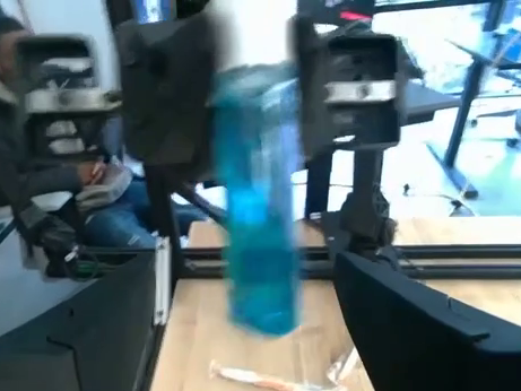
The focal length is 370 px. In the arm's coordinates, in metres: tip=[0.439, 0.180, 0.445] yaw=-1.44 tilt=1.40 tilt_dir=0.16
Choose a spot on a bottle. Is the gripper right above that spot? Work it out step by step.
Bottle: at (257, 203)
Going straight down, the gripper lands at: (252, 264)
Offset right in the picture ≈ 0.003 m
Offset up in the picture ≈ 0.003 m
Picture right, in the arm's axes = (cos(yaw), sin(yaw)) = (cos(-1.44), sin(-1.44)) = (0.130, -0.991)
Picture up, in the arm's axes = (-sin(yaw), cos(yaw)) = (0.991, 0.130)
Move = offset right * picture right + offset up * picture up = 0.003 * (0.130, -0.991) + 0.003 * (0.991, 0.130) = (0.003, -0.003) m
New position = tip + move = (0.439, 0.180) + (0.003, -0.003) = (0.442, 0.177) m
Length of the move = sqrt(0.003^2 + (-0.003)^2) = 0.004 m
Lined up (within 0.02 m)? 0.004 < 0.02, so yes
